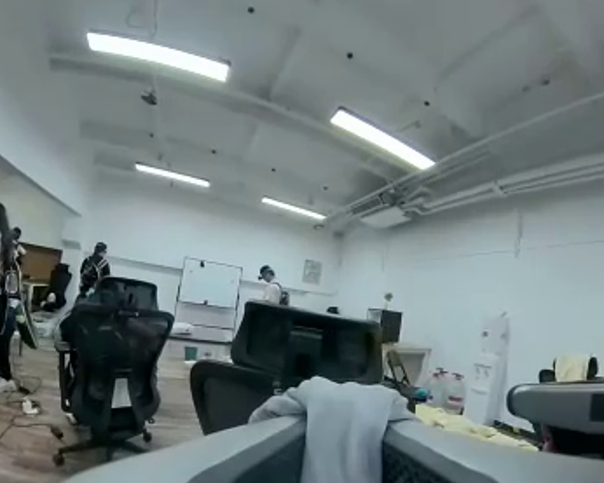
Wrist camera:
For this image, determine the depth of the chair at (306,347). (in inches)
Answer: 18 inches
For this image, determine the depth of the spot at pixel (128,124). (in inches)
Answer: 163 inches
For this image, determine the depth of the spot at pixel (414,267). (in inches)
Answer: 170 inches
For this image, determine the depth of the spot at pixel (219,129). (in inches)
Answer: 164 inches
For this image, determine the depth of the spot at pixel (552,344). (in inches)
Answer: 78 inches
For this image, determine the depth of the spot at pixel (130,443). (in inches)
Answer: 53 inches
